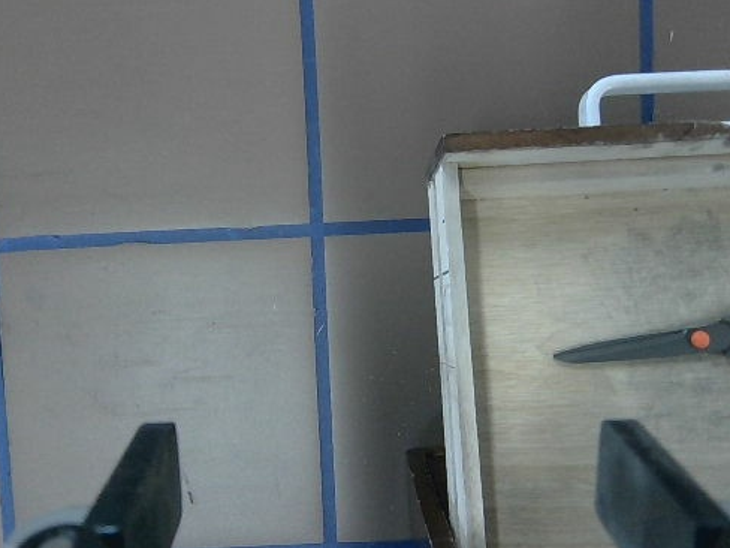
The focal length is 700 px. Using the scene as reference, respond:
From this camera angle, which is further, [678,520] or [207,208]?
[207,208]

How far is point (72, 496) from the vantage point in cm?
51.6

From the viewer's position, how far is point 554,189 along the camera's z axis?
1.343 feet

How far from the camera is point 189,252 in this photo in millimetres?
504

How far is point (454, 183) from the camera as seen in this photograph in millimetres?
364

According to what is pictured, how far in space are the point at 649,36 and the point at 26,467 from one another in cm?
55.2

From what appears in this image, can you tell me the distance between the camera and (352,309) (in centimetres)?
51.1

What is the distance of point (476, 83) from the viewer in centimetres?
50.2

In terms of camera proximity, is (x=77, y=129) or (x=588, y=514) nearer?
(x=588, y=514)

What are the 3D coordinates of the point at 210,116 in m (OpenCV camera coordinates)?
(-0.111, -0.114, 0.497)

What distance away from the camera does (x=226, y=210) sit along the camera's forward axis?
0.503m

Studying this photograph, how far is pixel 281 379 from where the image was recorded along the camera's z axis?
513 mm

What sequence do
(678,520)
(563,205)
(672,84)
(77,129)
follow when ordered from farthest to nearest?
(77,129) > (563,205) > (672,84) > (678,520)

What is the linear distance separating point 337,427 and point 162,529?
39.2 cm

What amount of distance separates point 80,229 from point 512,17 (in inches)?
13.65

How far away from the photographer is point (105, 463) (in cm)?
51.4

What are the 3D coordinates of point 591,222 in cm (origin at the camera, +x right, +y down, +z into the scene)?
(13.1, -3.0, 40.9)

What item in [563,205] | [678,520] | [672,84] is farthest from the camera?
[563,205]

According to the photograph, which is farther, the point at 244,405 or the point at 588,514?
the point at 244,405

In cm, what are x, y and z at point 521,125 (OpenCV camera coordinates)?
(11.2, -10.7, 50.5)

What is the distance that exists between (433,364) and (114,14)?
0.341 meters

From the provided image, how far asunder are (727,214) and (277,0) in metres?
0.326

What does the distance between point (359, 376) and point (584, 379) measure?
17.2 centimetres
